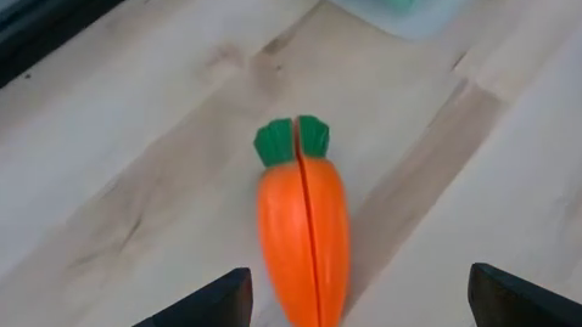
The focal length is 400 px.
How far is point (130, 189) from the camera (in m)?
0.195
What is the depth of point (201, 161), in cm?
20.1
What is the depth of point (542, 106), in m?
0.211
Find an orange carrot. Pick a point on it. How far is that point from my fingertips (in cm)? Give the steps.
Where the fingertips would meet: pixel (359, 283), depth ≈ 11.0 cm
Orange carrot: pixel (303, 240), depth ≈ 14.9 cm
Forward = object depth − fingertip depth = 14.9 − 11.0 = 3.9 cm
Right of the fingertips ≈ -1.7 cm
Down from the fingertips ≈ -0.9 cm
Distance = √(forward² + right² + down²) = √(3.9² + (-1.7)² + (-0.9)²) = 4.3 cm
